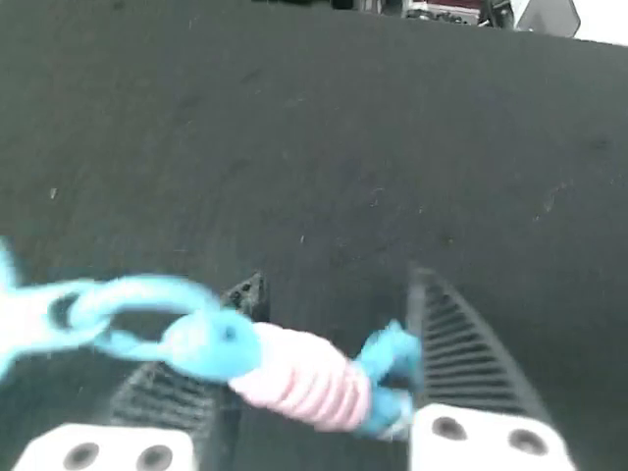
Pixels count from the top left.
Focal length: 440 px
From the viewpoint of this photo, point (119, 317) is 0.213 meters away.
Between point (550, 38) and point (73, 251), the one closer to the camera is point (73, 251).
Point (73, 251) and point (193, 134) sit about 0.095 meters from each other.
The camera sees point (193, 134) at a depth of 0.269 meters.
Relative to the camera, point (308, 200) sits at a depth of 0.249 meters.
